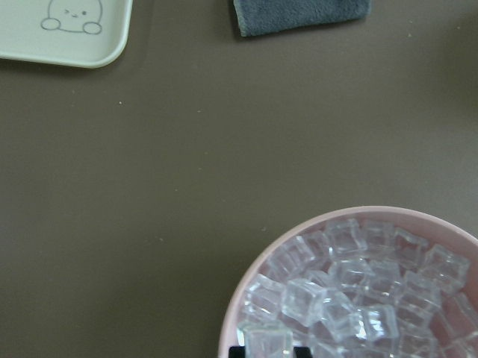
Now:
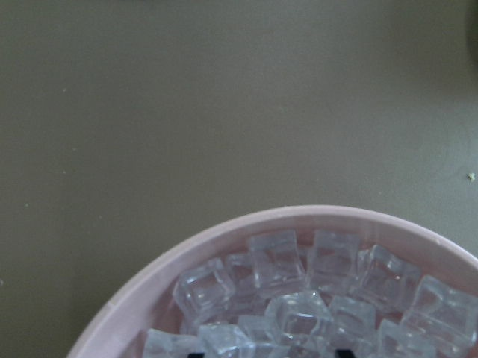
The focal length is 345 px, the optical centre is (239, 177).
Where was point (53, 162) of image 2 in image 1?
[192, 162]
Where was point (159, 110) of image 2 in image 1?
[264, 126]
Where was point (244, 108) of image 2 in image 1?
[325, 126]
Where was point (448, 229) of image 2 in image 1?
out of view
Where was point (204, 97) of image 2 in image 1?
[296, 117]
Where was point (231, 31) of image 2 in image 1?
[317, 68]
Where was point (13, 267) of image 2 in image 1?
[167, 230]
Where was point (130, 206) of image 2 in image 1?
[243, 194]
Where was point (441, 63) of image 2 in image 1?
out of view
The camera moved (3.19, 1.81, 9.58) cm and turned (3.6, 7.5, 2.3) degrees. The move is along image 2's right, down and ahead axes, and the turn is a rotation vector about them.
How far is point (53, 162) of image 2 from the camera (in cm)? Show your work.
Match in image 1: (192, 162)
Lens distortion: small
With the camera's turn undone = (192, 162) rotated by (-3.6, -7.5, -2.3) degrees = (145, 186)
Parallax in x = 145 - 53 = 92 px
Pixels from centre = 145 - 239 = -94 px
Depth = (focal length × move right - pixels from centre × move ahead) / parallax = (345 × 3.19 - (-94) × 9.58) / 92 = (1100.55 - (-900.52)) / 92 = 2001.07 / 92 = 21.8 cm
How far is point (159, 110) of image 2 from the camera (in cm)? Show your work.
Match in image 1: (264, 126)
Lens distortion: small
With the camera's turn undone = (264, 126) rotated by (-3.6, -7.5, -2.3) degrees = (217, 148)
Parallax in x = 217 - 159 = 58 px
Pixels from centre = 217 - 239 = -22 px
Depth = (focal length × move right - pixels from centre × move ahead) / parallax = (345 × 3.19 - (-22) × 9.58) / 58 = (1100.55 - (-210.76)) / 58 = 1311.31 / 58 = 22.6 cm
